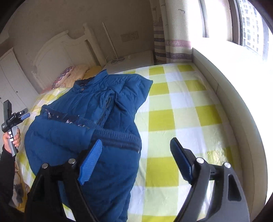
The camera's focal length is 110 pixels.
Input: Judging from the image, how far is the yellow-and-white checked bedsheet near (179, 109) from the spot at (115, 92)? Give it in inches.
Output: 6.5
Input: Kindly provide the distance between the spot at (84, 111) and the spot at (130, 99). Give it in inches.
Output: 4.6
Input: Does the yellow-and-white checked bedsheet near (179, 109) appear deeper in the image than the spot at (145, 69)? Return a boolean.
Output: False
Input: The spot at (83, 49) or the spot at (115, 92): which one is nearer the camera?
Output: spot at (115, 92)
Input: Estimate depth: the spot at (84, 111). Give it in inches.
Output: 9.4
